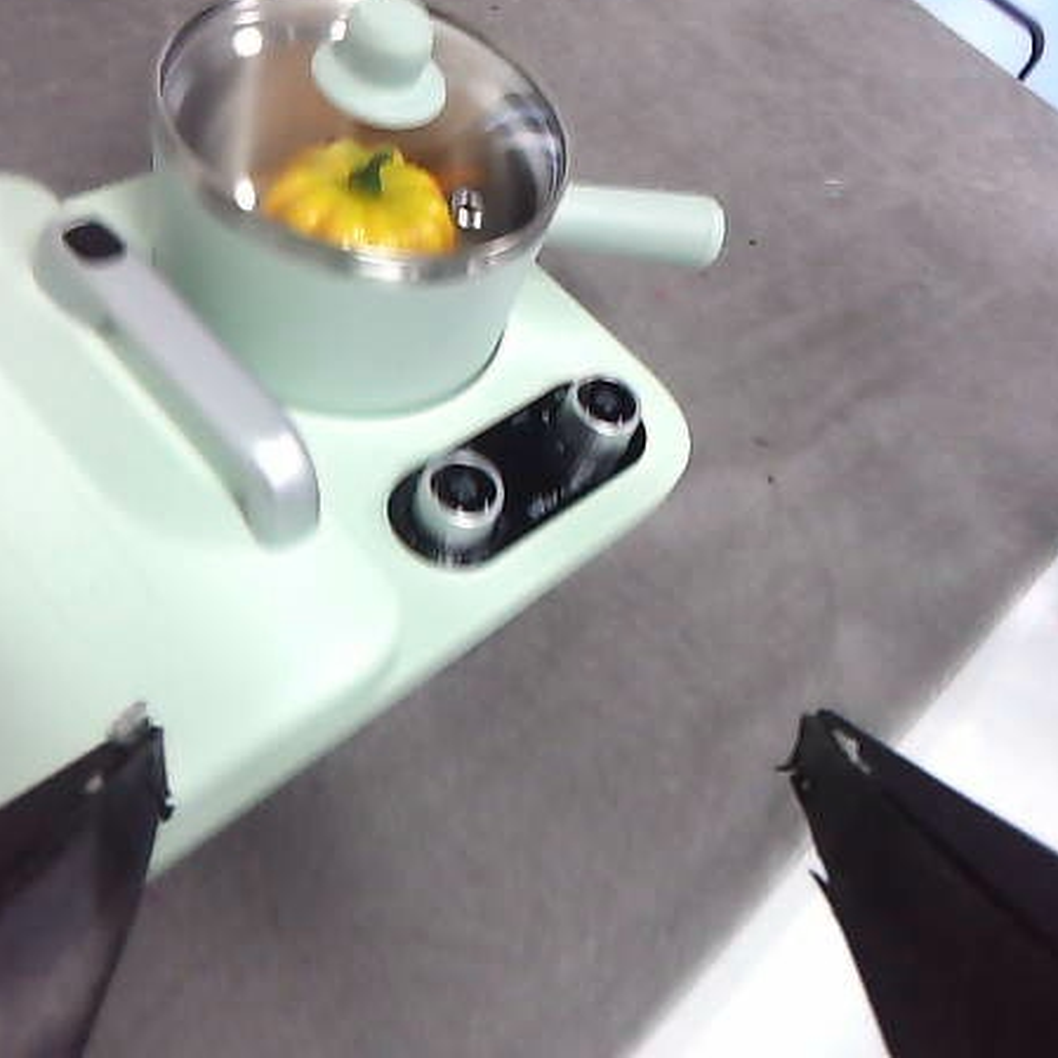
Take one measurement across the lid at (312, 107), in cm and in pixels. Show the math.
Physical size ≈ 15.4 cm
Edge pixels: (163, 50), (554, 202)
Apparent size = sqrt((554 - 163)^2 + (202 - 50)^2) = 420 px
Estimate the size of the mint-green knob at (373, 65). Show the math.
Physical size ≈ 4.4 cm
Edge pixels: (314, 78), (431, 53)
Apparent size = sqrt((431 - 314)^2 + (78 - 53)^2) = 120 px
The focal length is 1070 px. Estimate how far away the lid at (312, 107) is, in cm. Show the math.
Distance = focal length * physical size / apparent size = 1070 * 15.4 / 420 = 39.2 cm
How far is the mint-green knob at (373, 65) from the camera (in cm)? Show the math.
Distance = focal length * physical size / apparent size = 1070 * 4.4 / 120 = 39.2 cm
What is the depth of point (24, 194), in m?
0.411
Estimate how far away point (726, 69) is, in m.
0.763
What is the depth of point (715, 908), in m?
0.421
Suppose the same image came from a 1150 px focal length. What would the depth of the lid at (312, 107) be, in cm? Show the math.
Distance = focal length * physical size / apparent size = 1150 * 15.4 / 420 = 42.2 cm
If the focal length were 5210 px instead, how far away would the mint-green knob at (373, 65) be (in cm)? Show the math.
Distance = focal length * physical size / apparent size = 5210 * 4.4 / 120 = 191.0 cm
